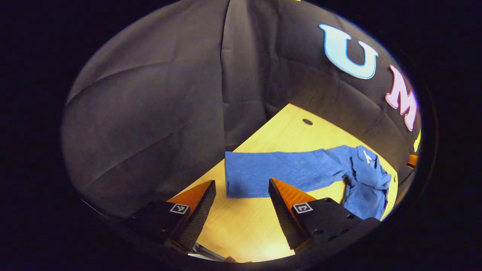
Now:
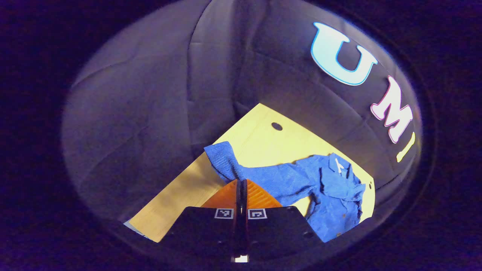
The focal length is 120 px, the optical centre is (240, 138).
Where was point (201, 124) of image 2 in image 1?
[236, 125]
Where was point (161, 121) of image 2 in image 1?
[199, 120]
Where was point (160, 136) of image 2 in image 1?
[198, 134]
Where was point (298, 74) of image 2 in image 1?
[319, 74]
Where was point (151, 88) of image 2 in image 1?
[190, 88]
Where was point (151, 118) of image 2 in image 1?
[189, 116]
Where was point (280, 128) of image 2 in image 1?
[310, 123]
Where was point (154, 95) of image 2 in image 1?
[194, 95]
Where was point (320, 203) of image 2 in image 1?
[354, 186]
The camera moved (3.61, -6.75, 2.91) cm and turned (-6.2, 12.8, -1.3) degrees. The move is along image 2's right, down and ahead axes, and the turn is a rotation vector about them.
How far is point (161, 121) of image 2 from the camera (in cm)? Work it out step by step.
Match in image 1: (199, 120)
Lens distortion: too large to triangulate
Estimated depth ≈ 39.6 cm
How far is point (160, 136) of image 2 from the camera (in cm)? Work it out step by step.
Match in image 1: (198, 134)
Lens distortion: too large to triangulate
Estimated depth ≈ 42.6 cm
